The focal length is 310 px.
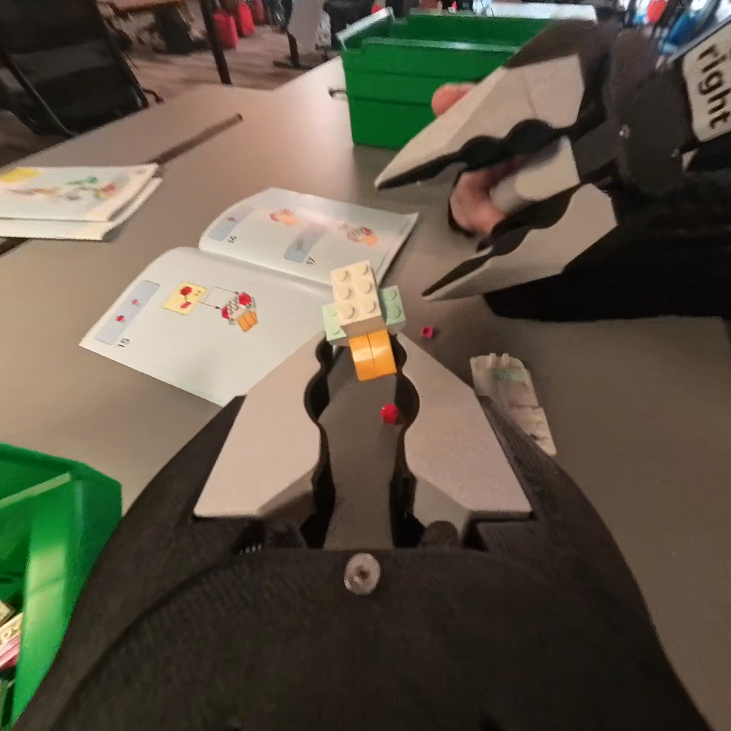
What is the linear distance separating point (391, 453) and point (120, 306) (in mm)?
222

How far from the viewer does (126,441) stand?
0.175 m

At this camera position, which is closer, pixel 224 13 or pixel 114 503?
pixel 114 503

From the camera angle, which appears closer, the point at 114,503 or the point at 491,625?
the point at 491,625

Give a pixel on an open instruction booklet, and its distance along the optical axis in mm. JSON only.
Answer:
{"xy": [237, 308], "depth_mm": 217}

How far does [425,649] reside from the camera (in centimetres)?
4.3

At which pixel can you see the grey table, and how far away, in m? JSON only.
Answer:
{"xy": [276, 130], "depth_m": 0.448}

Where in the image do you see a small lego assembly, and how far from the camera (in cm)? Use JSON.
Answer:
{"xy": [366, 316], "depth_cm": 11.0}

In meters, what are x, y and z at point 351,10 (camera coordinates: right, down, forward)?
(-0.141, -3.598, 3.105)

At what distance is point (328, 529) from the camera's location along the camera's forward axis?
149mm

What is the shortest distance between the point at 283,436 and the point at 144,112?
26.57 inches

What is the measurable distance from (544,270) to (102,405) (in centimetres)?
25.2

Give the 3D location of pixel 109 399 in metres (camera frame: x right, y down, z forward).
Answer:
(-0.158, 0.021, 0.190)

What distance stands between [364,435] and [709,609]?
168 millimetres

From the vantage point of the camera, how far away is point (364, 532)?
149mm

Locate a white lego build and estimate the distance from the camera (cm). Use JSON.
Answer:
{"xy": [510, 395], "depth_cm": 16.8}

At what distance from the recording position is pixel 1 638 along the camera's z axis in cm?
12.0

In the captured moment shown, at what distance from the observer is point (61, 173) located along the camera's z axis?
1.176 feet

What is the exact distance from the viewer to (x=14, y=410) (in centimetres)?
18.5

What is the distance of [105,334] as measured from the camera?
0.215 m
